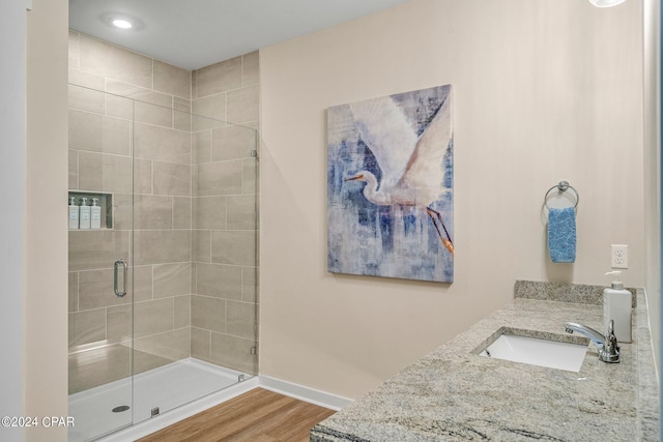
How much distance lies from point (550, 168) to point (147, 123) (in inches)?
96.5

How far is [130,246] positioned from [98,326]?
501mm

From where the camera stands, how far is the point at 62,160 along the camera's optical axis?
1952 mm

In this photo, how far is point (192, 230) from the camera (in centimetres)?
316

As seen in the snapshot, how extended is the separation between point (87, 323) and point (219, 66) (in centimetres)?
223

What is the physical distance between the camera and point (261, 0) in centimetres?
264

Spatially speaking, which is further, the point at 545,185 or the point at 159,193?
the point at 159,193

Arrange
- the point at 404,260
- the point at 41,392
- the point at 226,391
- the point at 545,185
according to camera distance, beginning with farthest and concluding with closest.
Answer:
the point at 226,391, the point at 404,260, the point at 545,185, the point at 41,392

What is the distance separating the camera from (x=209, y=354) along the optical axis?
325cm

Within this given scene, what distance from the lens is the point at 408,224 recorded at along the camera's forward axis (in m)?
2.60

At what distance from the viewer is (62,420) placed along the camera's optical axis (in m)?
1.96

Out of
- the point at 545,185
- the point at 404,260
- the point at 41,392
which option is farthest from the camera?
the point at 404,260

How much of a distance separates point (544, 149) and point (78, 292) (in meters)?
2.62

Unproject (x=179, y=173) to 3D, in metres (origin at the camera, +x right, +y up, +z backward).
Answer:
(-1.06, 0.33, -3.09)

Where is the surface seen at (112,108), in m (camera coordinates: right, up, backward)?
(-1.34, 0.69, -2.71)

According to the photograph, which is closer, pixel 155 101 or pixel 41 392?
pixel 41 392

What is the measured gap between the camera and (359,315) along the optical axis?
2.85m

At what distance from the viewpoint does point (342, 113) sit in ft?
9.48

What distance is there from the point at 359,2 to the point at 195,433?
2.74 m

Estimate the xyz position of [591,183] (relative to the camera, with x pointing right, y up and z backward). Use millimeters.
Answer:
(1233, 177, -2096)

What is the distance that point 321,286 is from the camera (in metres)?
3.03

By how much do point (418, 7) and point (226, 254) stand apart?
211cm

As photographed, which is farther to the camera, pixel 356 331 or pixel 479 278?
pixel 356 331
